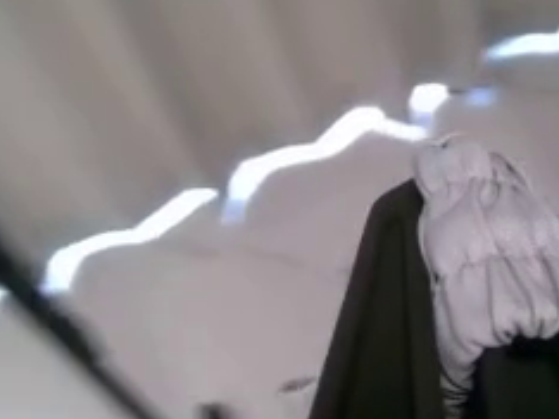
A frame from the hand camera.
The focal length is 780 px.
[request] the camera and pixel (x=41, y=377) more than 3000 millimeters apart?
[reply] No.
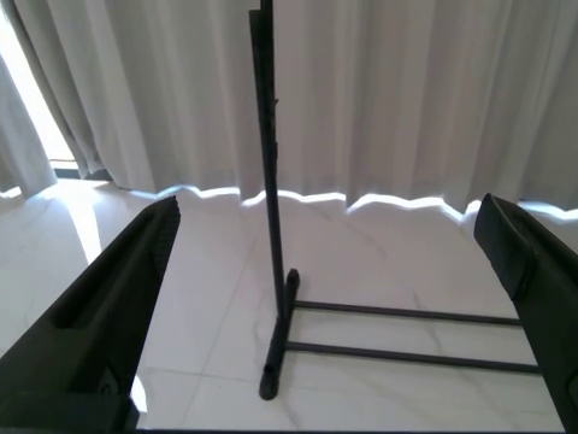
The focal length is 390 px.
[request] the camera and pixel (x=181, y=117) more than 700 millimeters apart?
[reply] Yes.
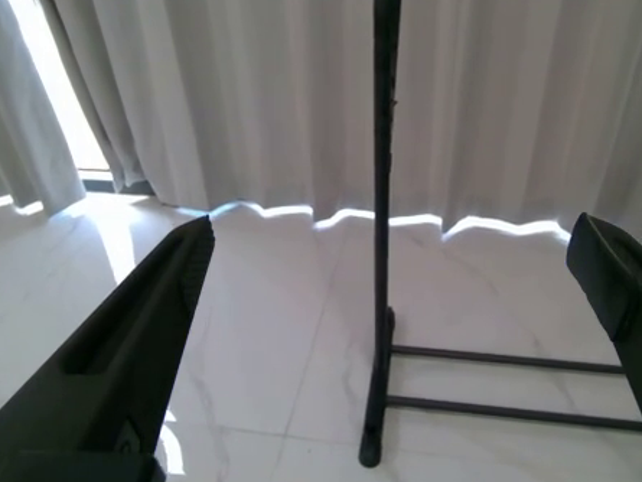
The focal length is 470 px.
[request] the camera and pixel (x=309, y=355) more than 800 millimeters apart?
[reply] Yes.
